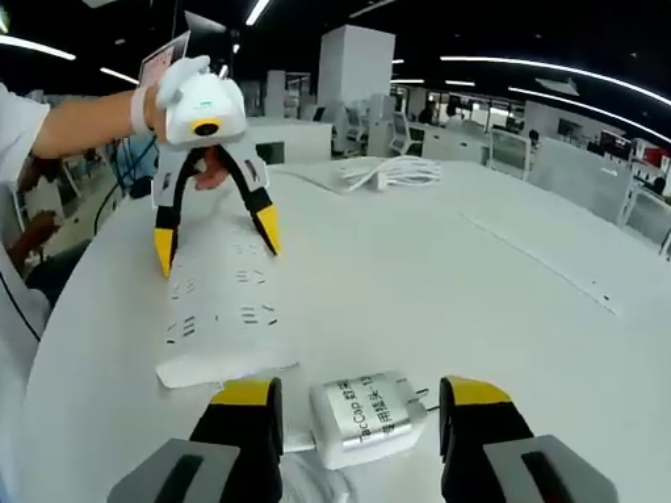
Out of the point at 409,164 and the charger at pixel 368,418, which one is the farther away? The point at 409,164.
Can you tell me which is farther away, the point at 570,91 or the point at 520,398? The point at 570,91.
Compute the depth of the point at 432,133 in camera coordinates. 2.760 m.
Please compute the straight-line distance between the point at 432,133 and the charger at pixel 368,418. 3.183 m.
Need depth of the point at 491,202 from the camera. 0.488 m.
